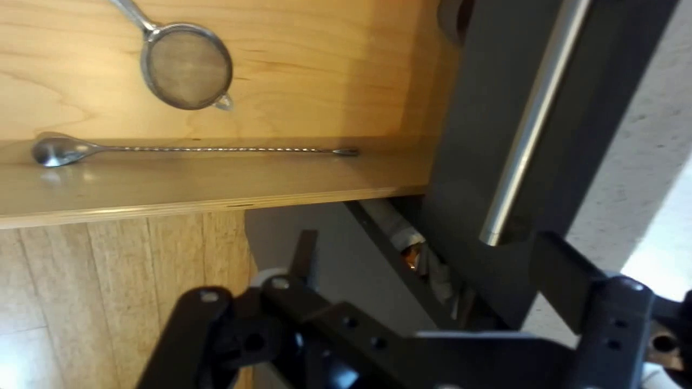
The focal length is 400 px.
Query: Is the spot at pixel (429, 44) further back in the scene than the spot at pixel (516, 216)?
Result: Yes.
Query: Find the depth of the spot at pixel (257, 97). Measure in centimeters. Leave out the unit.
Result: 39.7
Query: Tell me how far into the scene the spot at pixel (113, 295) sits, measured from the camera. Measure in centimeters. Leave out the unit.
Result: 124.3
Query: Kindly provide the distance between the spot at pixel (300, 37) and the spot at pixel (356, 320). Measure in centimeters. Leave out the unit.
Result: 35.0
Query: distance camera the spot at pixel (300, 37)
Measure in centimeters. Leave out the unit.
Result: 38.5
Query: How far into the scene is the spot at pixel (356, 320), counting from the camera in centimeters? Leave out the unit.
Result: 9.0
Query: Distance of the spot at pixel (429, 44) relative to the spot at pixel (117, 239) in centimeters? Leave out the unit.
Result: 108.8
